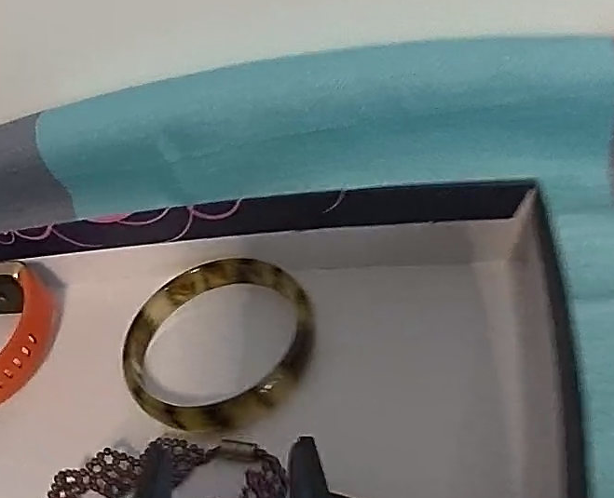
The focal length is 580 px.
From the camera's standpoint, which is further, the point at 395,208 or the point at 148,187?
the point at 148,187

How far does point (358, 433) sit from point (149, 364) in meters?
0.073

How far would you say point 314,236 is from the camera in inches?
7.01

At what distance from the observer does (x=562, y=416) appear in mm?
115

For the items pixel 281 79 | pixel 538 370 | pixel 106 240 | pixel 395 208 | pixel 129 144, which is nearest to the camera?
pixel 538 370

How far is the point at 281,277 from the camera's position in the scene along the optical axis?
0.583ft

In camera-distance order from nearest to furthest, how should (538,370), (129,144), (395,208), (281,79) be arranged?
(538,370) < (395,208) < (281,79) < (129,144)

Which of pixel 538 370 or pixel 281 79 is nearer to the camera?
pixel 538 370

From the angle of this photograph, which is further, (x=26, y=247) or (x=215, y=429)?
(x=26, y=247)

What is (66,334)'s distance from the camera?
0.194 meters

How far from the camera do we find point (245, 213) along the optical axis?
0.586ft

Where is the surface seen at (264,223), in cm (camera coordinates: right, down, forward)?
(-1.3, -0.8, 17.9)

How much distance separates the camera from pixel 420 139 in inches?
8.50

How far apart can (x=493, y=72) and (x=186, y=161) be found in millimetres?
132

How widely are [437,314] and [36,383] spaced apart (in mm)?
137

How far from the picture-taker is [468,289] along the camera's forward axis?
168 millimetres

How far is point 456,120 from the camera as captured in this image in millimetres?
208

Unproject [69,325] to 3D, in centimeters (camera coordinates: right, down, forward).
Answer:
(-8.8, 2.7, 19.7)

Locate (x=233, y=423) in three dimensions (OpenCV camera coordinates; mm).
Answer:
(-20, 47, 150)

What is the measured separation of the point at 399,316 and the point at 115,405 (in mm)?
92

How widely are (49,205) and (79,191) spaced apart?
0.082 ft

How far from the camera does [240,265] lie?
188 millimetres

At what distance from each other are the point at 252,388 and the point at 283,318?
32 mm
